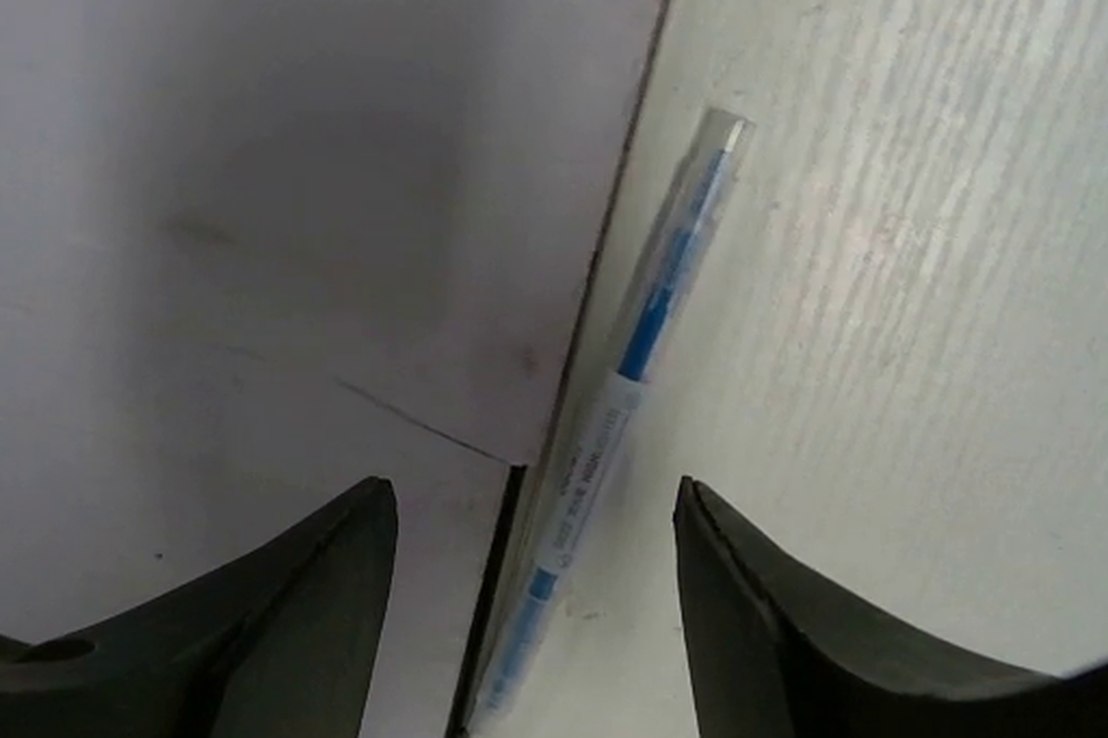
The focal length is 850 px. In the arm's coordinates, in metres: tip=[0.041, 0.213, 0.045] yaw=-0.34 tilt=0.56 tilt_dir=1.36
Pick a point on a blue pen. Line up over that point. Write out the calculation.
Blue pen: pixel (682, 236)
Spot straight below the gripper: (554, 428)
Gap right in the image ≈ 0.026 m
Gap up in the image ≈ 0.041 m
Image right, in the arm's axes = (cos(yaw), sin(yaw)) = (cos(-0.34), sin(-0.34)) = (0.943, -0.333)
Image up, in the arm's axes = (-sin(yaw), cos(yaw)) = (0.333, 0.943)
Move = gap right × image right + gap up × image up = 0.026 × (0.943, -0.333) + 0.041 × (0.333, 0.943) = (0.038, 0.030) m
Target = tip + move = (0.041, 0.213) + (0.038, 0.030) = (0.079, 0.243) m
Length of the move = √(0.038² + 0.030²) = 0.048 m
Lined up before the move (within 0.02 m)? 0.048 ≥ 0.02, so no
